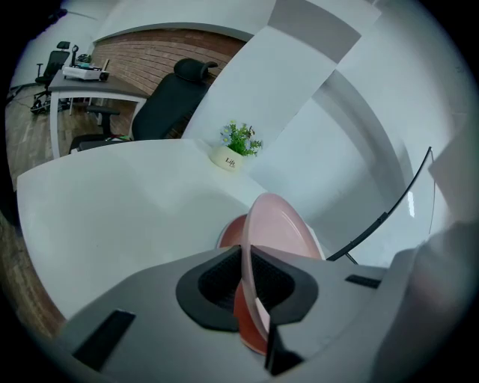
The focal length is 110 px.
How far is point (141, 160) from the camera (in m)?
0.189
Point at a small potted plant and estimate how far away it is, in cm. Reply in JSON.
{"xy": [238, 143], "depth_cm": 35.9}
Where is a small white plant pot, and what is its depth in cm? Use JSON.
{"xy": [227, 158], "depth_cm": 39.7}
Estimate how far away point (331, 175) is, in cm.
62.2
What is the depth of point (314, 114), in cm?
51.7
